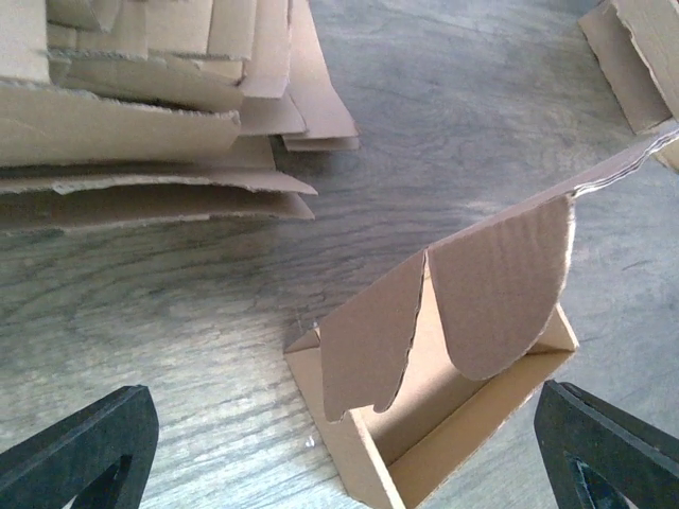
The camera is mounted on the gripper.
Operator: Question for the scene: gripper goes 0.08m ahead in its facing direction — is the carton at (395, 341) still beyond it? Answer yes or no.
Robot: No
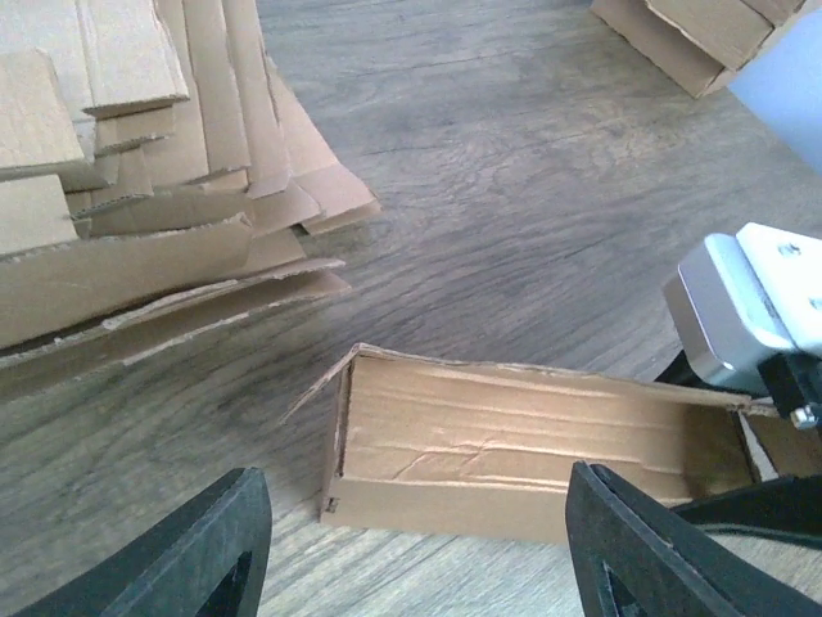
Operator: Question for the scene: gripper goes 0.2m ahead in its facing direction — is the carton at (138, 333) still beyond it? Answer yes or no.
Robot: No
